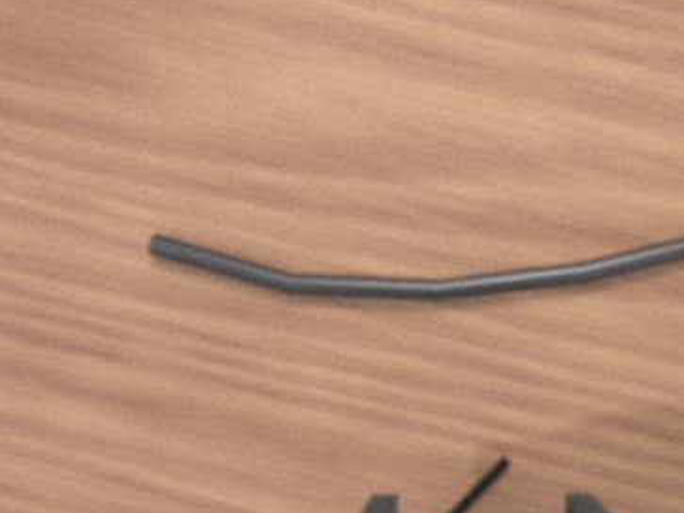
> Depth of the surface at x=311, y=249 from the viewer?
156 millimeters
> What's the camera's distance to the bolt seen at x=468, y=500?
147 millimeters
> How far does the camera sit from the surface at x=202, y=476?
159 millimeters
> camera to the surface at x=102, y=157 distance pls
162 millimeters
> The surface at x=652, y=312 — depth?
145 millimeters
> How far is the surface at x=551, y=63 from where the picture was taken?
148 millimeters
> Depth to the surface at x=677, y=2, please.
145 millimeters
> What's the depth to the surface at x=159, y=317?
160 millimeters
